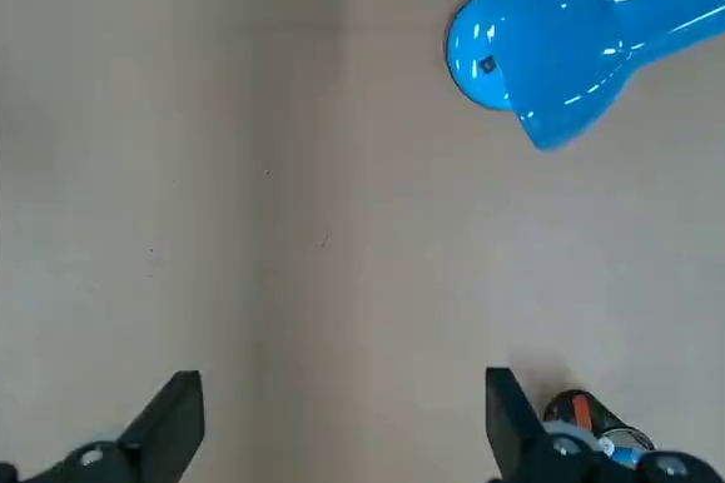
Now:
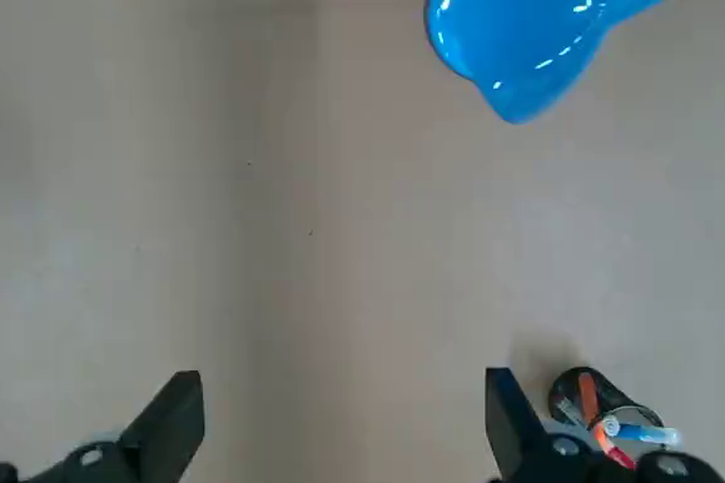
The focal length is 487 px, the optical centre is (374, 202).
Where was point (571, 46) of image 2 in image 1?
[599, 85]
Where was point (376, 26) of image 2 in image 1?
[397, 51]
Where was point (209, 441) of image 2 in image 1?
[208, 441]
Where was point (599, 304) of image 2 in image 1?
[595, 329]
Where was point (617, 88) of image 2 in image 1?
[621, 122]
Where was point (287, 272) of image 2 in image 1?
[296, 282]
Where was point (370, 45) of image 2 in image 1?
[390, 68]
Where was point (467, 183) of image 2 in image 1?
[475, 205]
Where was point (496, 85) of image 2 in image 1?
[530, 114]
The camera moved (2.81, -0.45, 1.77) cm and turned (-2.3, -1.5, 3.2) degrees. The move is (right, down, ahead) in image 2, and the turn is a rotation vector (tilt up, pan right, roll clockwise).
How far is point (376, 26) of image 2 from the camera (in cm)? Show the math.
Same point in image 1: (397, 51)
Lens distortion: small
Without the rotation = (397, 51) rotated by (2.3, 1.5, -3.2) degrees = (401, 28)
Disparity in x = 401 - 376 = 25 px
Pixels from centre = 401 - 374 = 27 px
Depth = (focal length * move right - pixels from centre * move ahead) / disparity = (487 * 2.81 - 27 * 1.77) / 25 = (1368.47 - 47.79) / 25 = 1320.68 / 25 = 52.8 cm
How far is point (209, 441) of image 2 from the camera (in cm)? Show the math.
Same point in image 1: (208, 441)
Lens distortion: small
Without the rotation = (208, 441) rotated by (2.3, 1.5, -3.2) degrees = (238, 424)
Disparity in x = 238 - 209 = 29 px
Pixels from centre = 238 - 374 = -136 px
Depth = (focal length * move right - pixels from centre * move ahead) / disparity = (487 * 2.81 - (-136) * 1.77) / 29 = (1368.47 - (-240.72)) / 29 = 1609.19 / 29 = 55.5 cm
